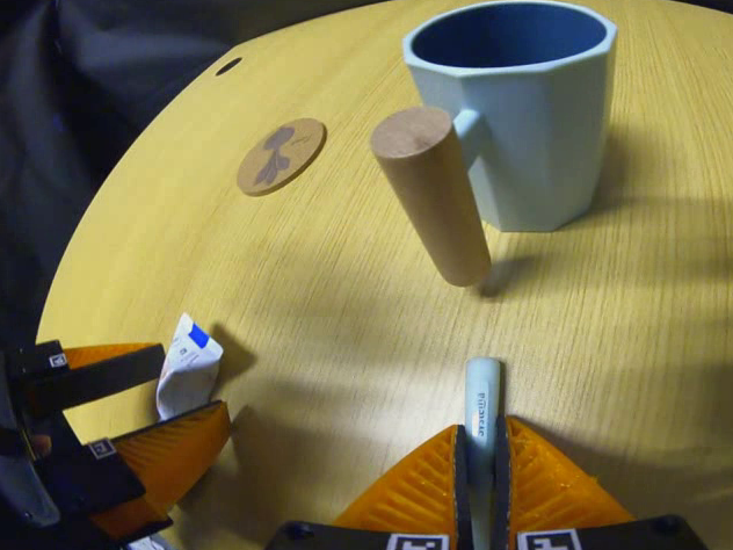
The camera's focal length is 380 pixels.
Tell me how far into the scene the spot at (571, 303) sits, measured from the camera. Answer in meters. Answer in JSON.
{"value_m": 0.141}
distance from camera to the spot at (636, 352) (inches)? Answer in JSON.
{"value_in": 4.7}
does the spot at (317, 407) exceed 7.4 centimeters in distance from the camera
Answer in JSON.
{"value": true}
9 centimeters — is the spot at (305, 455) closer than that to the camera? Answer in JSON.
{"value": false}
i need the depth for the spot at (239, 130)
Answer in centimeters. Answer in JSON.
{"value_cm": 35.0}
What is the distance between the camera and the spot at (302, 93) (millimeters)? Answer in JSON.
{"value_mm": 332}
